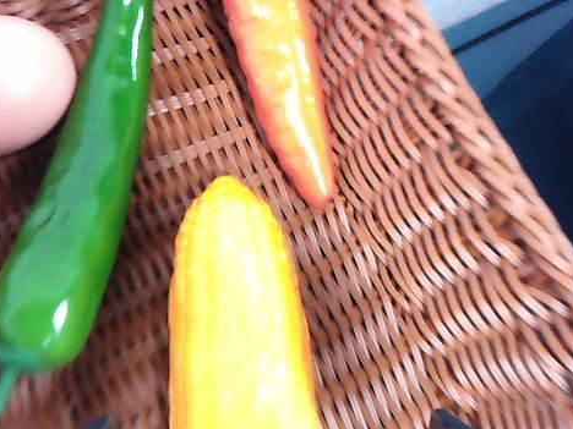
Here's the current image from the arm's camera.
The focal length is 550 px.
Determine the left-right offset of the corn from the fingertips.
1.0 cm to the left
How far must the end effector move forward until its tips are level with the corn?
Approximately 3.5 cm
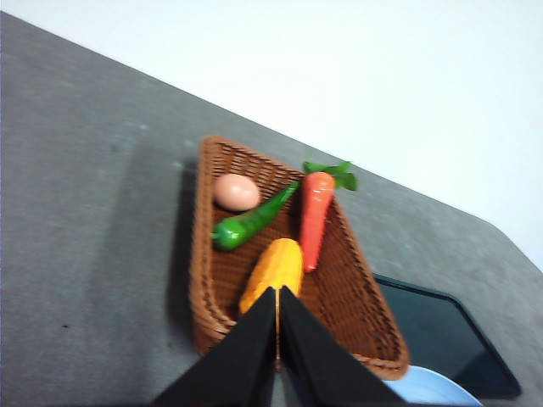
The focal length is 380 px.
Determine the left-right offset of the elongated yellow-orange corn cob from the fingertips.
0.5 cm to the left
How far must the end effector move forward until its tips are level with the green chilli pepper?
Approximately 27.3 cm
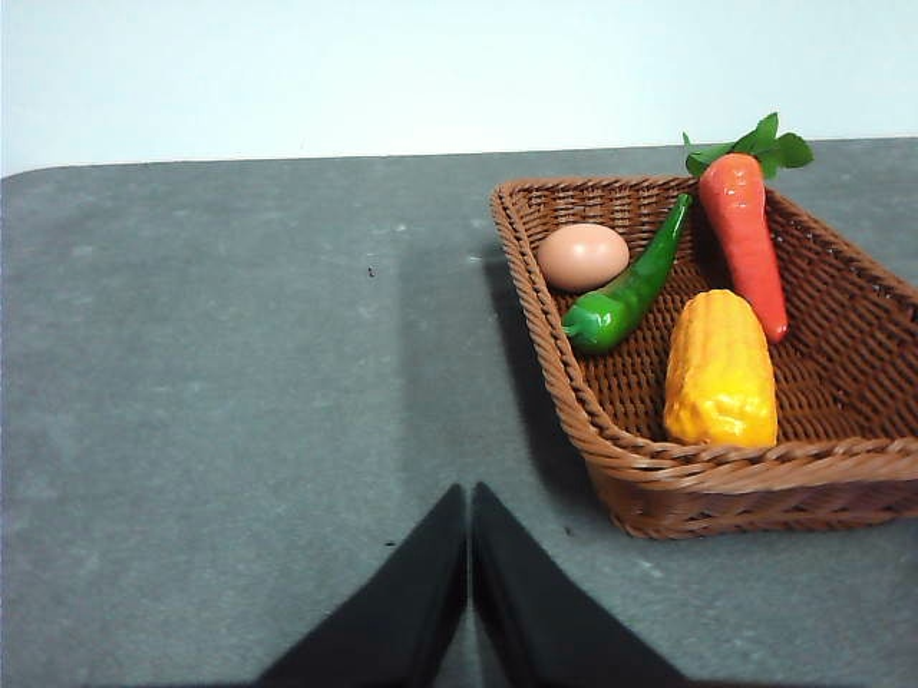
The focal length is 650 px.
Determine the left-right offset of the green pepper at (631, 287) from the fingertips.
9.3 cm to the right
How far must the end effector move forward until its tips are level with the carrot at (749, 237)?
Approximately 30.3 cm
